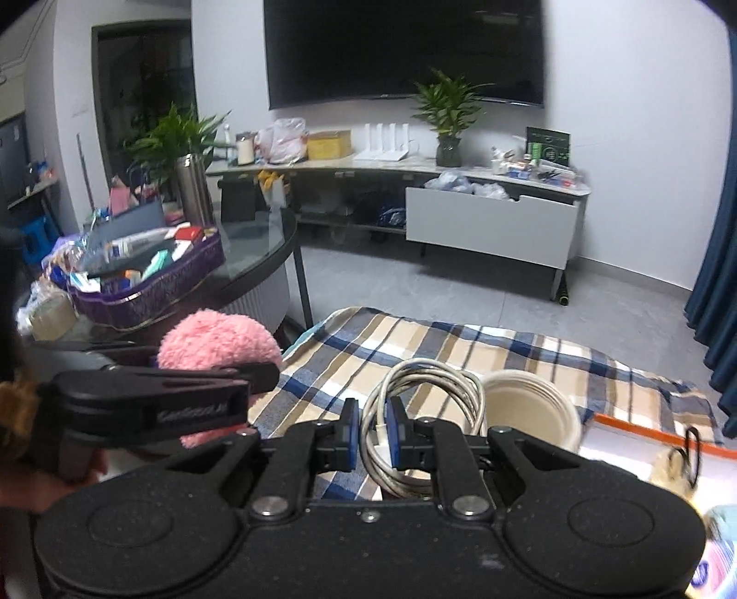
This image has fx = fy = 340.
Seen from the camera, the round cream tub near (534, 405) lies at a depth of 9.8 inches.
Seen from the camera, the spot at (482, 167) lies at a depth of 49.1 inches.
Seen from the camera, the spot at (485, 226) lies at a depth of 43.9 inches.
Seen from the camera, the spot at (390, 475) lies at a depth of 4.6 inches.
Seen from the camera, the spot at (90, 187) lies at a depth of 80.6 inches.
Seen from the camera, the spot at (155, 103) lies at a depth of 99.8 inches.
